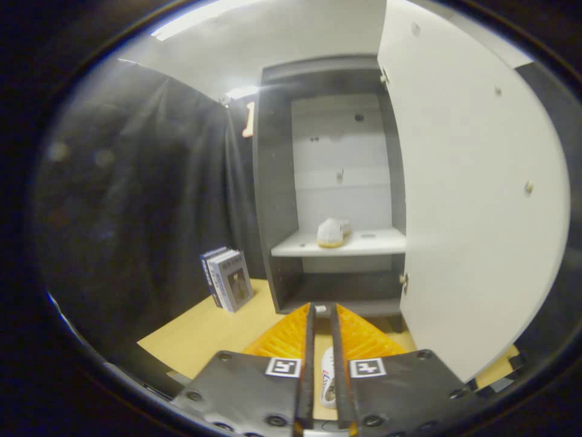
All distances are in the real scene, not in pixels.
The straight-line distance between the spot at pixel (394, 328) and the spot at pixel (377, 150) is 703 mm.
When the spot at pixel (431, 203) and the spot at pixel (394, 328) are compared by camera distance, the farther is the spot at pixel (394, 328).
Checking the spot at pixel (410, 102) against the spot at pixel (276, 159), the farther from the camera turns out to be the spot at pixel (276, 159).
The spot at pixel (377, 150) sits 627 mm from the camera.
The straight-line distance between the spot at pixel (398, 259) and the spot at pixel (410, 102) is 558 mm.
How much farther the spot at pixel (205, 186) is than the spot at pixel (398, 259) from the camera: 441 mm.
